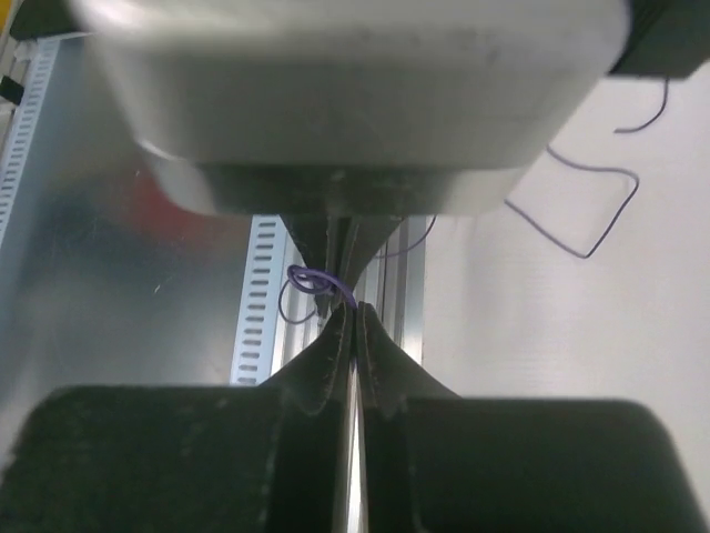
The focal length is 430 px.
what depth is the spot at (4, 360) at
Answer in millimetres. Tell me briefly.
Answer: Approximately 451 millimetres.
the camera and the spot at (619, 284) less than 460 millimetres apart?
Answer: Yep.
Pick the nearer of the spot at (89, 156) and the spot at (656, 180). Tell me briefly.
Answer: The spot at (656, 180) sits closer.
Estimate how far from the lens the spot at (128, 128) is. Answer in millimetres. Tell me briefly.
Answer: Maybe 492 millimetres.
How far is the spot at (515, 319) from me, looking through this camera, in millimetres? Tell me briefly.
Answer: It's roughly 325 millimetres from the lens.
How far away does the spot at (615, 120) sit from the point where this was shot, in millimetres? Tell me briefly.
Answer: Around 344 millimetres.
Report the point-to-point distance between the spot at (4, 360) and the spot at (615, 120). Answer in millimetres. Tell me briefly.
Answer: About 625 millimetres apart.
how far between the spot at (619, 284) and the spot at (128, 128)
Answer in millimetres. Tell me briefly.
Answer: That's roughly 518 millimetres.
